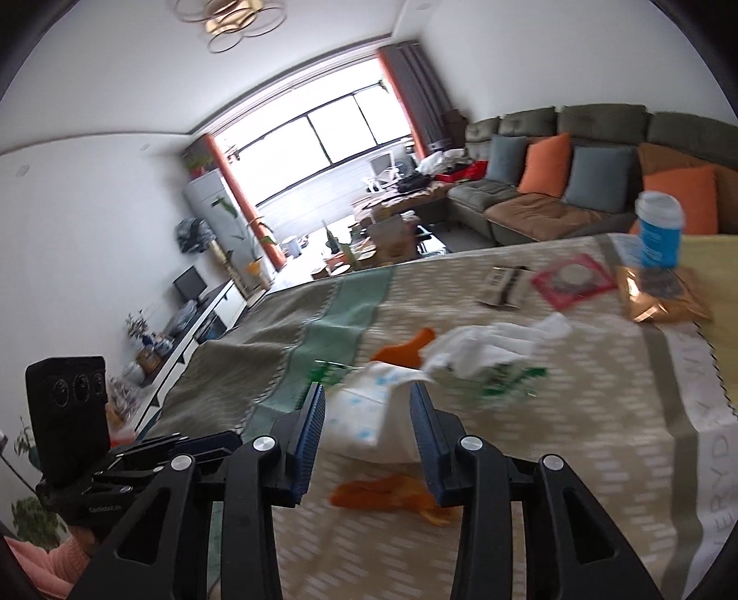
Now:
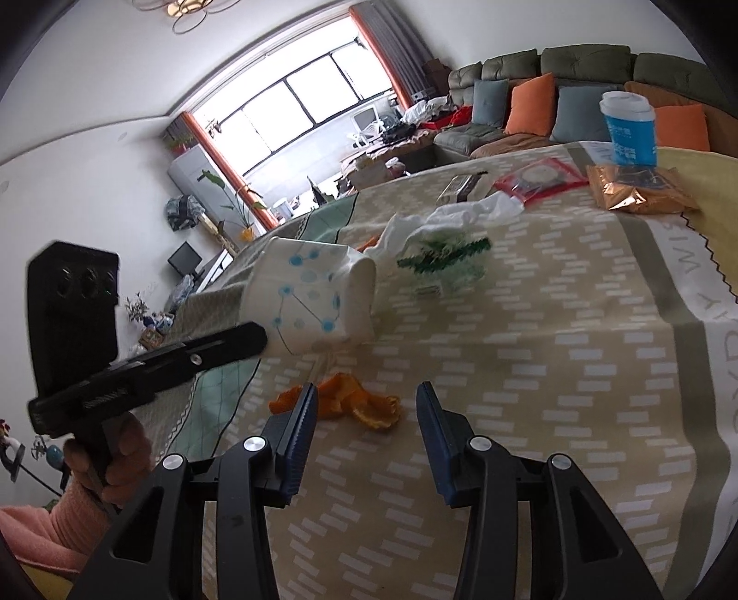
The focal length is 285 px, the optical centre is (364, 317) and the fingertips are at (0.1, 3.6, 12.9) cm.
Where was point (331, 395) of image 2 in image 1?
[388, 490]
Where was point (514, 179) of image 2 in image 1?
[550, 276]
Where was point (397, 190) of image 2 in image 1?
[436, 272]
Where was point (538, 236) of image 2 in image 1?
[574, 347]
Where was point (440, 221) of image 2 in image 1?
[505, 345]
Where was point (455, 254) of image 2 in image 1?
[517, 379]
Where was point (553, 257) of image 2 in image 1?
[585, 370]
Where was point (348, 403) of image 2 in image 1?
[410, 500]
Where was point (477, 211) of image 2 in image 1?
[539, 337]
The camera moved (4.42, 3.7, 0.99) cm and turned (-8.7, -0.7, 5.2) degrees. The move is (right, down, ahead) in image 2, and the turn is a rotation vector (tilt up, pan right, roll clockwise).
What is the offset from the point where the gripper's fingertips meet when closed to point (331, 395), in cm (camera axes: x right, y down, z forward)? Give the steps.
Same point in image 1: (388, 490)
Lens distortion: too large to triangulate
Estimated depth ≈ 15.0 cm
Right of the camera = (x - centre x) · depth / focal length = (331 - 364) · 15.0 / 285 = -1.7 cm
Down from the camera = (y - centre y) · depth / focal length = (395 - 317) · 15.0 / 285 = 4.1 cm
Offset = (right, down, depth) - fingertips = (-1.7, 4.1, 15.0) - (0.1, 3.6, 12.9) = (-1.8, 0.5, 2.1) cm
Would the fingertips close on that exact spot? no
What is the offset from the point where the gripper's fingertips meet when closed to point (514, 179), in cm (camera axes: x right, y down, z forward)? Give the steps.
Same point in image 1: (550, 276)
Lens distortion: too large to triangulate
Estimated depth ≈ 21.7 cm
Right of the camera ≈ 14.1 cm
Down from the camera ≈ -13.0 cm
Offset = (right, down, depth) - fingertips = (14.1, -13.0, 21.7) - (0.1, 3.6, 12.9) = (14.0, -16.6, 8.8) cm
Would the fingertips close on that exact spot? no
